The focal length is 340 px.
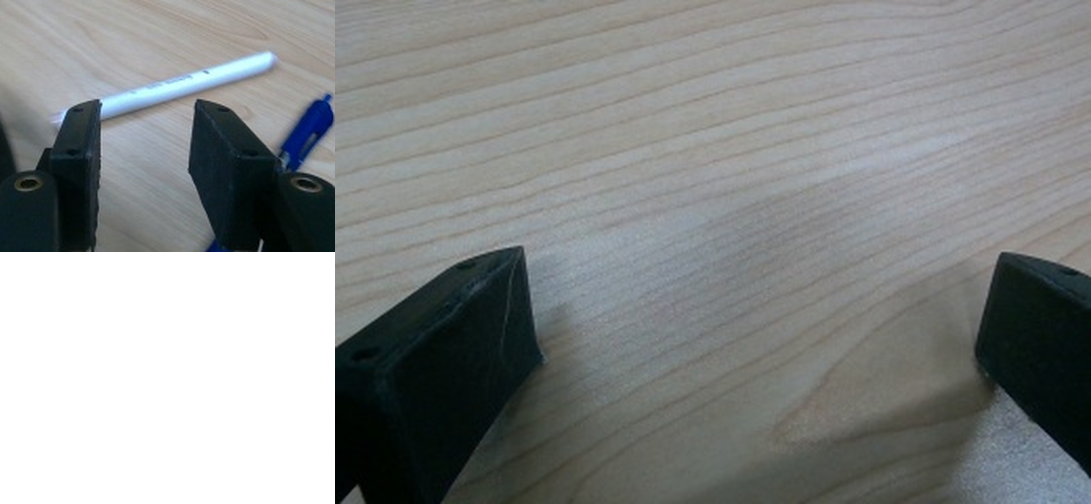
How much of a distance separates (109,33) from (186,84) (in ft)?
0.241

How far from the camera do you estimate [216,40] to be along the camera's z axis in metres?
0.245

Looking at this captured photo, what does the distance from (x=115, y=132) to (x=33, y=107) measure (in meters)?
0.056

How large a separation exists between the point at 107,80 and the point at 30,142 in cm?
6.4

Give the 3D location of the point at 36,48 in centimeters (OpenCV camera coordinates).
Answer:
(-9.4, -5.6, 23.2)

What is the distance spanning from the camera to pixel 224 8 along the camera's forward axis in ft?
0.855

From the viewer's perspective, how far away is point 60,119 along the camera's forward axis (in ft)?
0.663

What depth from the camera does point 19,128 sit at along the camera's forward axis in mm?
201

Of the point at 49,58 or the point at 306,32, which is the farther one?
the point at 306,32

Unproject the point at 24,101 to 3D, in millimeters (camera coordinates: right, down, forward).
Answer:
(-93, -16, 210)

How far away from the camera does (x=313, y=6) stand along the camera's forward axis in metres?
0.266

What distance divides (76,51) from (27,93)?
46mm

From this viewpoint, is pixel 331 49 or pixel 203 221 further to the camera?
pixel 331 49

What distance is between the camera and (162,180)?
194 mm

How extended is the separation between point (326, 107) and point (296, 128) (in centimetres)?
2.3

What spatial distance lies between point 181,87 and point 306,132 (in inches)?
2.89

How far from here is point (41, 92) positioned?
0.215m

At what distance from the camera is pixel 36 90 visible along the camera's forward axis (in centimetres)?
21.5

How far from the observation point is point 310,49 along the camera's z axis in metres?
0.246

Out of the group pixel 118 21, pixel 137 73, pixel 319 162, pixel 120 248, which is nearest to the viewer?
pixel 120 248

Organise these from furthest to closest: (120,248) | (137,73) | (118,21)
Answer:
(118,21), (137,73), (120,248)

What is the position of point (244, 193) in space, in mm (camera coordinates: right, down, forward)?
(15, 14, 74)

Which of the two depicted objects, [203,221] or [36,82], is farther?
[36,82]
